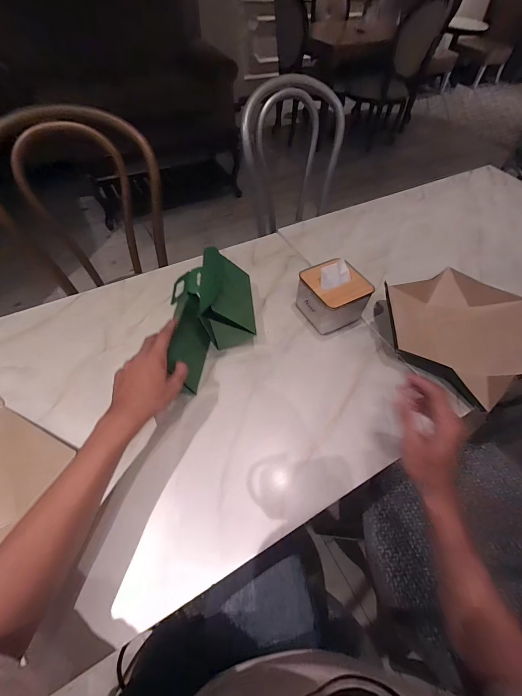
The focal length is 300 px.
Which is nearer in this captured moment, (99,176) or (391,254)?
(391,254)

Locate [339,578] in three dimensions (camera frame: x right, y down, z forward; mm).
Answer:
(250, 738, 950)

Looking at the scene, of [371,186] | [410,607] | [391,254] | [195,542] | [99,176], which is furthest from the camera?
[371,186]

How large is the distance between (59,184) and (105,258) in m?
0.48

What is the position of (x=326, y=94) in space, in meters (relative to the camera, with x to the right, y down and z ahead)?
(0.211, -0.812, 0.952)

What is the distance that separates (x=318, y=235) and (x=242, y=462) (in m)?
0.59

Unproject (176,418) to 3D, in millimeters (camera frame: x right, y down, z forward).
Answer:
(-138, 116, 485)

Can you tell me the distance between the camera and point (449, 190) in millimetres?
892

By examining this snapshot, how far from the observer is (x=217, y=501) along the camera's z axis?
42.1cm

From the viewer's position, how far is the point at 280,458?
45.2 cm

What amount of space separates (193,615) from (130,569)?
235 mm

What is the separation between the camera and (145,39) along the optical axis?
6.490 ft

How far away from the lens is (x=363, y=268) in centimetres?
72.4

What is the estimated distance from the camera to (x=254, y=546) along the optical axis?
393 mm

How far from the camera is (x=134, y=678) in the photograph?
40.5cm

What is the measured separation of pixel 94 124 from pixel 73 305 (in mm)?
556

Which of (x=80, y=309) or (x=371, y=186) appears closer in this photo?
(x=80, y=309)

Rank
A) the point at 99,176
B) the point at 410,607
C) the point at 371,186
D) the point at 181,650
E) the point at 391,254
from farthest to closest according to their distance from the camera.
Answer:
the point at 371,186, the point at 99,176, the point at 391,254, the point at 410,607, the point at 181,650

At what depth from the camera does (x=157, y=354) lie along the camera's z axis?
41.8 cm

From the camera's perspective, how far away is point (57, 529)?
11.84 inches

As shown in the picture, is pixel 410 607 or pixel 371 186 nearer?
pixel 410 607

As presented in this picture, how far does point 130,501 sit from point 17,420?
0.24 meters

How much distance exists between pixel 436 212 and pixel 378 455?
2.367ft
